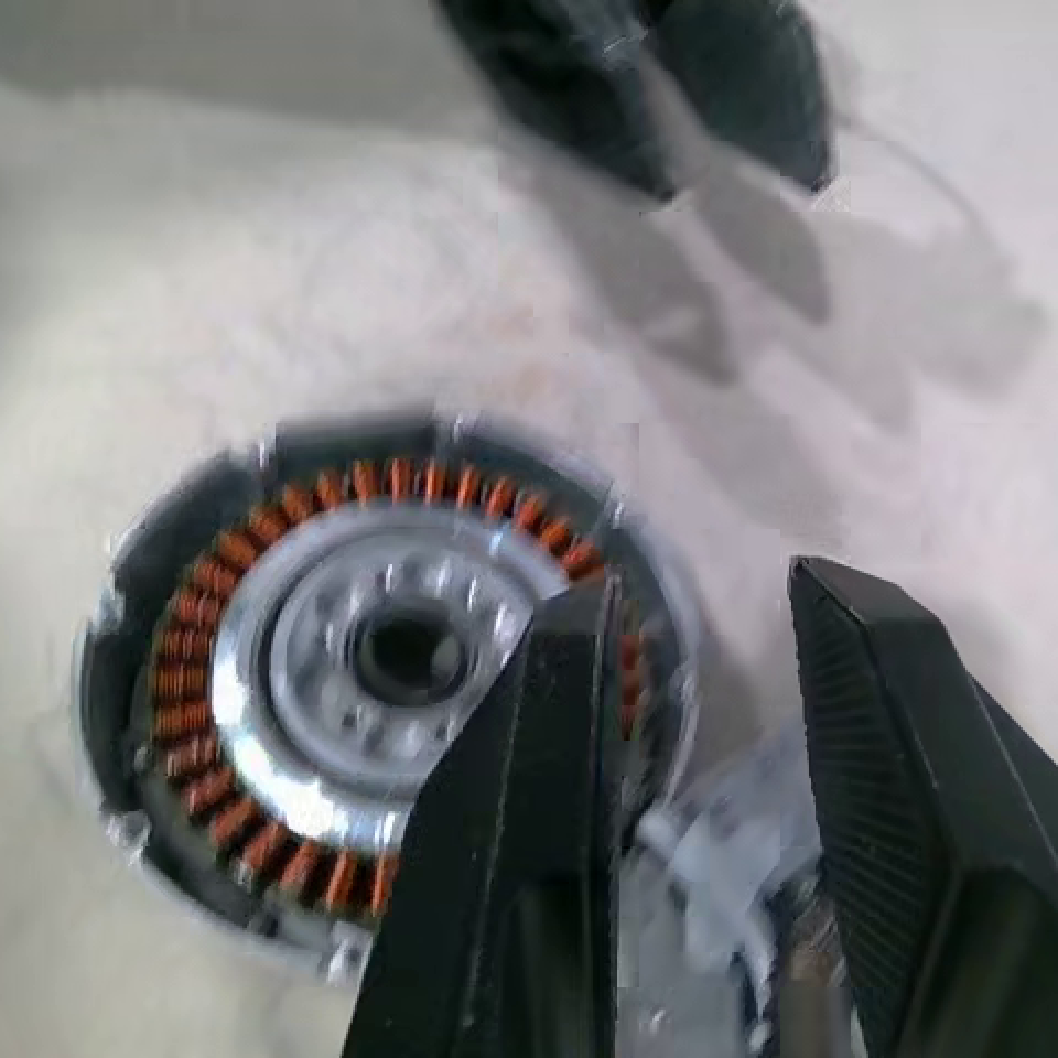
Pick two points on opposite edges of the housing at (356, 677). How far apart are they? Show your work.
Actual size ~ 9.5 cm
Endpoints: (104, 818), (641, 520)
Size in the image = sqrt((641 - 104)**2 + (818 - 520)**2) = 614 px
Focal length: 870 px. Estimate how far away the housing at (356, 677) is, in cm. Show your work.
Distance from the camera = focal length * actual size / size in the image = 870 * 9.5 / 614 = 13.5 cm
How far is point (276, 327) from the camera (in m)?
0.196
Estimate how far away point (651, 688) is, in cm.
14.3
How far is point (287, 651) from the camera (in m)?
0.137
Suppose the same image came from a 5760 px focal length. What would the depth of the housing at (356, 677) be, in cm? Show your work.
Distance from the camera = focal length * actual size / size in the image = 5760 * 9.5 / 614 = 89.1 cm
